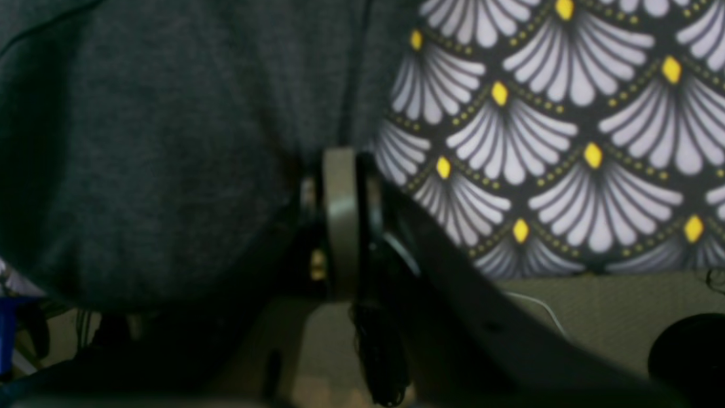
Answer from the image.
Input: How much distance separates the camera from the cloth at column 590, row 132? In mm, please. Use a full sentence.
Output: Along the camera's viewing axis, the cloth at column 590, row 132 is 92 millimetres out.
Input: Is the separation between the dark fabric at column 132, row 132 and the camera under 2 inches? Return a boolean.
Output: False
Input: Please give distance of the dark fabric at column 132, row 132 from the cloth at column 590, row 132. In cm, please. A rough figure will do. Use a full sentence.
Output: The Euclidean distance from the dark fabric at column 132, row 132 to the cloth at column 590, row 132 measures 15 centimetres.
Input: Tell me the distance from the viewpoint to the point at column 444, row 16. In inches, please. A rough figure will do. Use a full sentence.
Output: From the viewpoint of this photo, the point at column 444, row 16 is 4 inches away.
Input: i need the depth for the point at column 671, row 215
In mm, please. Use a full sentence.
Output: The estimated depth of the point at column 671, row 215 from the camera is 88 millimetres.
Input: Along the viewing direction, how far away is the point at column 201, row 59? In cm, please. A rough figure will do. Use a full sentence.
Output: The estimated depth of the point at column 201, row 59 from the camera is 12 centimetres.
